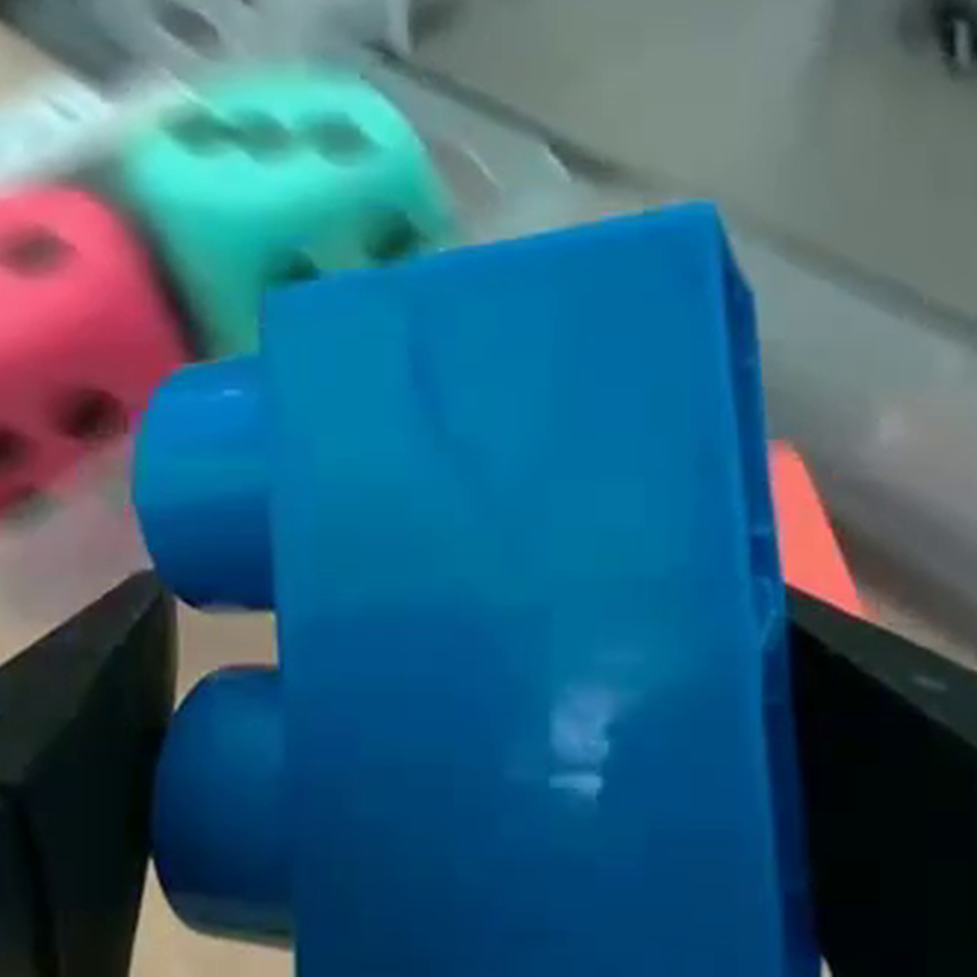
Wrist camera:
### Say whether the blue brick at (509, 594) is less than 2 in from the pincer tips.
yes

